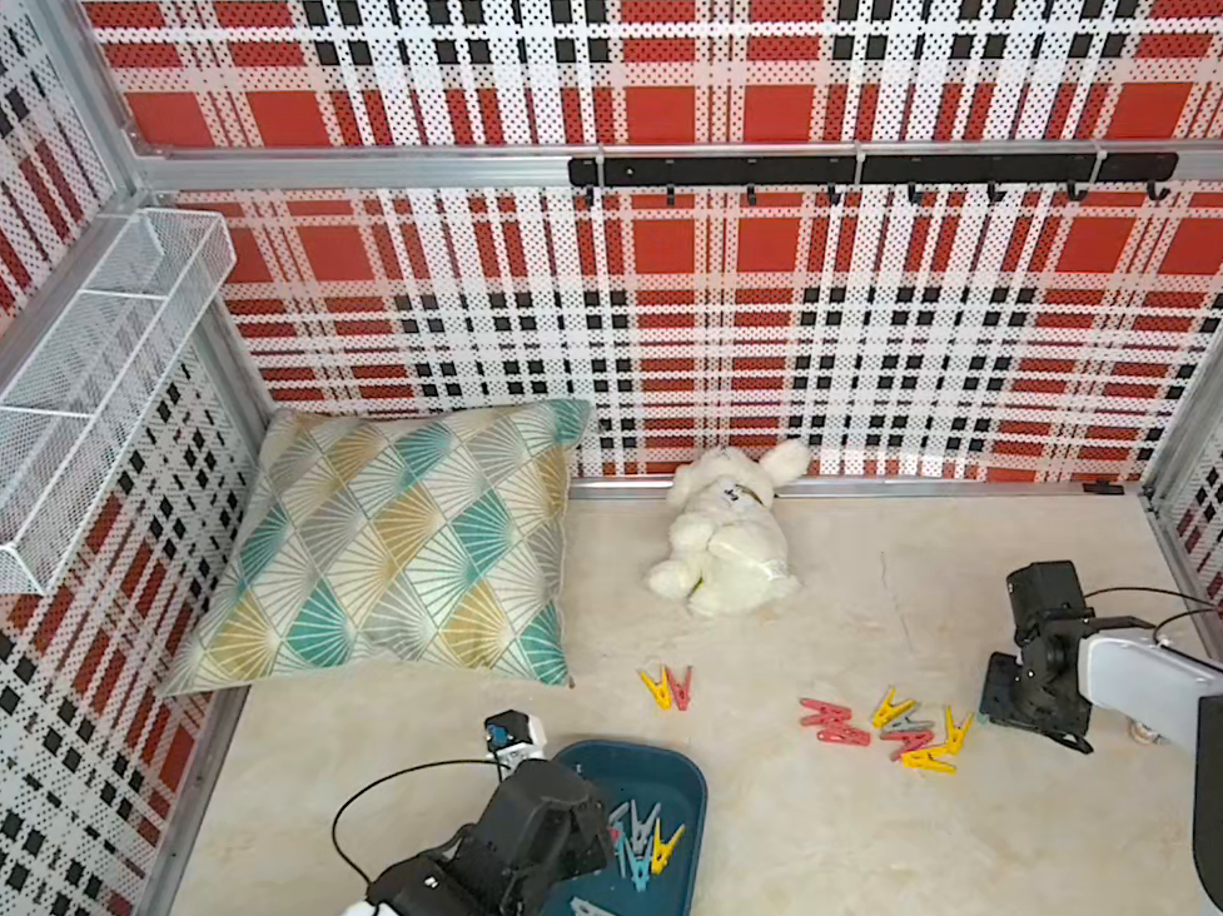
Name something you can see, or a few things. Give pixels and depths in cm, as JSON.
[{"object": "white plush toy", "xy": [726, 556], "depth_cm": 104.6}, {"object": "yellow clothespin in pile", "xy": [918, 757], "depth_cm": 97.1}, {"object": "patterned cushion teal yellow", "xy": [411, 537], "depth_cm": 95.8}, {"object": "red clothespin flat", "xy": [834, 720], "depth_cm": 100.5}]
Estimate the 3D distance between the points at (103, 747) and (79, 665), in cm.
9.0
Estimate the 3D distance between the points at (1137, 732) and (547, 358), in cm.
81.0
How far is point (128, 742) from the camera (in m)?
0.926
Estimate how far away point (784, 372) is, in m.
1.171
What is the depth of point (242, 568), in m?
0.975
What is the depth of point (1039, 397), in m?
1.194
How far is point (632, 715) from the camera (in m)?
1.052
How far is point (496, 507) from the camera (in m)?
1.008
